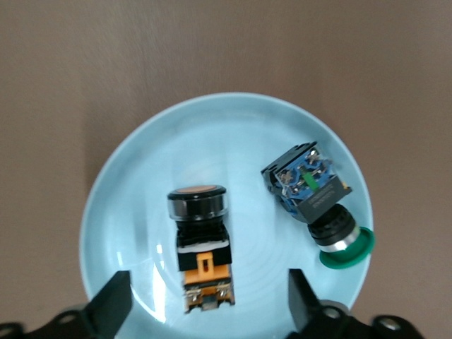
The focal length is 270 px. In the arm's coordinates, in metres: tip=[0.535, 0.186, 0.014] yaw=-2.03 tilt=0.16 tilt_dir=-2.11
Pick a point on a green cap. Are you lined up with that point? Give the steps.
Green cap: at (352, 253)
Where the gripper would land: (211, 275)
Offset right in the picture ≈ 0.090 m
Offset up in the picture ≈ 0.008 m
Picture right, in the arm's axes = (cos(yaw), sin(yaw)) = (cos(-2.03), sin(-2.03)) = (-0.443, -0.896)
Picture up, in the arm's axes = (-sin(yaw), cos(yaw)) = (0.896, -0.443)
Move = offset right × picture right + offset up × picture up = 0.090 × (-0.443, -0.896) + 0.008 × (0.896, -0.443) = (-0.033, -0.084) m
Goal = tip + move = (0.535, 0.186) + (-0.033, -0.084) = (0.502, 0.102) m
Distance to move = √((-0.033)² + (-0.084)²) = 0.090 m
Lined up (within 0.02 m)? 0.090 ≥ 0.02, so no
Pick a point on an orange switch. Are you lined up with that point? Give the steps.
Orange switch: at (201, 244)
Where the gripper would land: (211, 275)
Offset right in the picture ≈ -0.006 m
Offset up in the picture ≈ 0.024 m
Picture right, in the arm's axes = (cos(yaw), sin(yaw)) = (cos(-2.03), sin(-2.03)) = (-0.443, -0.896)
Picture up, in the arm's axes = (-sin(yaw), cos(yaw)) = (0.896, -0.443)
Move = offset right × picture right + offset up × picture up = -0.006 × (-0.443, -0.896) + 0.024 × (0.896, -0.443) = (0.024, -0.005) m
Goal = tip + move = (0.535, 0.186) + (0.024, -0.005) = (0.559, 0.181) m
Distance to move = √(0.024² + (-0.005)²) = 0.025 m
Lined up (within 0.02 m)? 0.025 ≥ 0.02, so no
